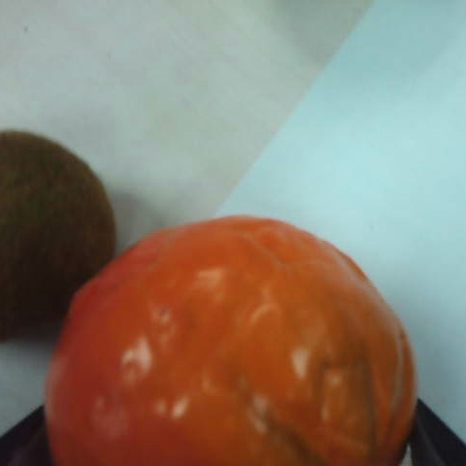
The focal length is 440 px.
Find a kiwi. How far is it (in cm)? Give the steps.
Pixel: (38, 220)
Opposite edges: (37, 136), (37, 325)
Size in pixels = 325 - 136 = 189 px
Real size: about 5.2 cm
Distance = focal length * real size / size in pixels = 440 * 5.2 / 189 = 12.1 cm
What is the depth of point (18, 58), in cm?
16.6
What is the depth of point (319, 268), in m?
0.08
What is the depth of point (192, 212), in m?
0.15
